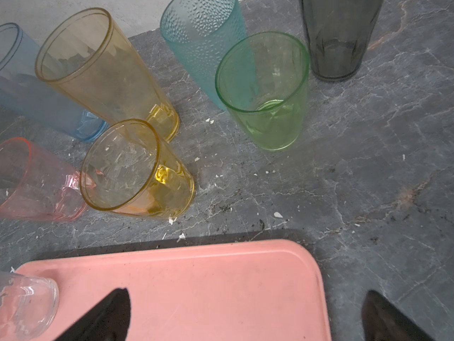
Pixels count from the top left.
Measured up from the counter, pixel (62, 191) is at 0.045m.
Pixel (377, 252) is 0.000m above the counter.
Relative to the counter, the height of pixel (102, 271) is 0.000m.
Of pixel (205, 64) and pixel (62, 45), pixel (62, 45) is higher.
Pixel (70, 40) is 0.130m above the counter.
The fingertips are 0.144m off the counter.
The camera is 0.246m above the counter.
